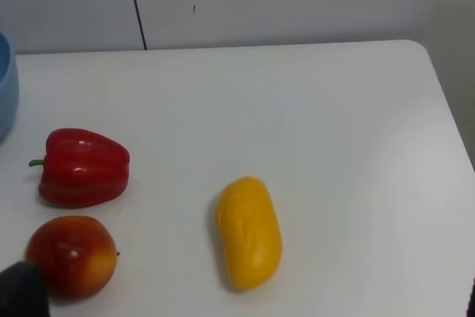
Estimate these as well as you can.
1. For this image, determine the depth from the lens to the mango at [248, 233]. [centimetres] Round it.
About 47 centimetres
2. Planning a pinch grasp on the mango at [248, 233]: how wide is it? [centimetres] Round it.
About 6 centimetres
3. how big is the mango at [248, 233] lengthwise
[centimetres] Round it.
About 11 centimetres
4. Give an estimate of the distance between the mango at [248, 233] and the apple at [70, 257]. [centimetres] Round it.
About 16 centimetres
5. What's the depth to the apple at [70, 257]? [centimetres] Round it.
About 43 centimetres
